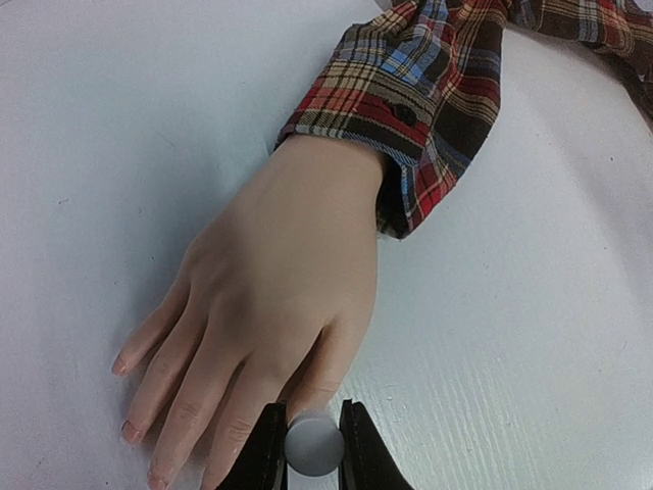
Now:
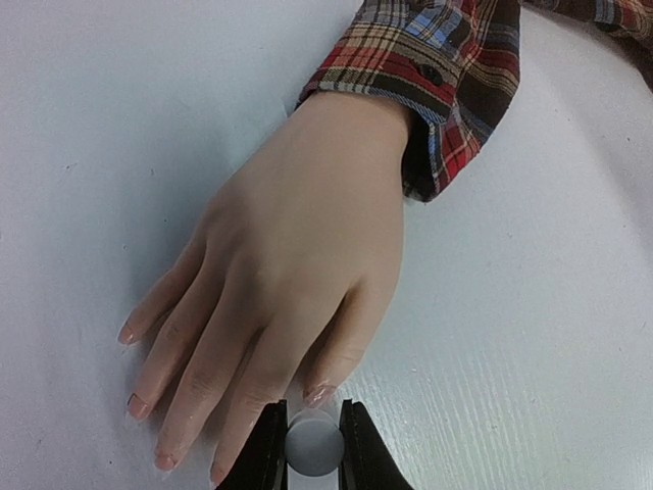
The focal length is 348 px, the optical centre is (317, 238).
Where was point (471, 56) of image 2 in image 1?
[452, 84]
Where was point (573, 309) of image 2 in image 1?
[551, 334]
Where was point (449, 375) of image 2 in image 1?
[424, 402]
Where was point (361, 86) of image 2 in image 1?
[335, 130]
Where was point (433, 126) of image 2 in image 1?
[405, 168]
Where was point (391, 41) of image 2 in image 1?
[366, 80]
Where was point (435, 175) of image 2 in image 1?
[408, 214]
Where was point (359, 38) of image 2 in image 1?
[336, 77]
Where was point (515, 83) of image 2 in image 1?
[495, 110]
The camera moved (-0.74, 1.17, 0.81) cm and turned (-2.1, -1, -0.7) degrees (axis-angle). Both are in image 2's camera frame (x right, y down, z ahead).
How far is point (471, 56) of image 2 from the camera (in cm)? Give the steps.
In image 1: (452, 84)
Lens distortion: too large to triangulate
Depth by eye: about 20.8 cm
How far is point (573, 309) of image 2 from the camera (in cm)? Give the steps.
In image 1: (551, 334)
Lens distortion: too large to triangulate
Depth by eye: about 16.4 cm
